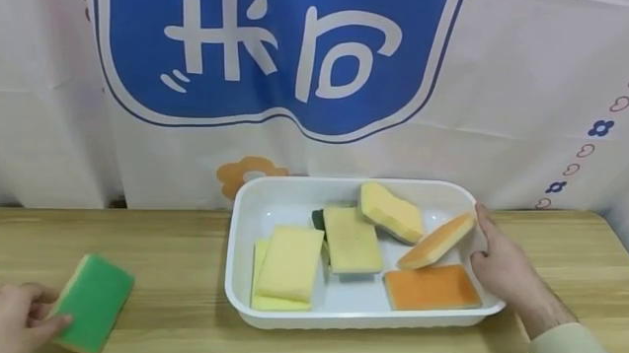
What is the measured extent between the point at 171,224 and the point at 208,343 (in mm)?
219

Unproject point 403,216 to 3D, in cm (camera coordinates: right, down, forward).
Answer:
(13.2, 6.5, 69.4)

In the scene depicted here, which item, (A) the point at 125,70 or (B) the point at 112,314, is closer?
(A) the point at 125,70

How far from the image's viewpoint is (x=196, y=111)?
0.586 metres

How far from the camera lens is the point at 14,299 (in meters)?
0.454

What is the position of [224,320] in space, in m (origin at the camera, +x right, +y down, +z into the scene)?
(-0.112, 0.202, 0.604)

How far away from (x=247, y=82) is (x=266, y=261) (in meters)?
0.260

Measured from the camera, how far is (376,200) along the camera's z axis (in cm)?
66.8

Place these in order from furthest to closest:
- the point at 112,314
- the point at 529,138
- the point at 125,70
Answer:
the point at 529,138
the point at 112,314
the point at 125,70

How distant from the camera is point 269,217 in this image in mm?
696

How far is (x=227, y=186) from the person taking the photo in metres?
0.704

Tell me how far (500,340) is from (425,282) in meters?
0.122

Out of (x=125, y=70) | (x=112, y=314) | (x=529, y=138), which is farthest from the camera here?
(x=529, y=138)

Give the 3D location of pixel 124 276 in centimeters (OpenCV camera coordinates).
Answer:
(-24.2, 14.3, 61.7)

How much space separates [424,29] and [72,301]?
1.731 feet

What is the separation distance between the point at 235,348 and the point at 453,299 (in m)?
0.290

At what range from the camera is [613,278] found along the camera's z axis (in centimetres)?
69.0

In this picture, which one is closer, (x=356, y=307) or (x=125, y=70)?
(x=125, y=70)

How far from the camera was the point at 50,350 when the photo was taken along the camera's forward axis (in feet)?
1.831

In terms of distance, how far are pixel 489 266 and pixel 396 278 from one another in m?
0.128

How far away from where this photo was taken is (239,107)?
595 millimetres

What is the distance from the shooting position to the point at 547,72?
0.596 meters
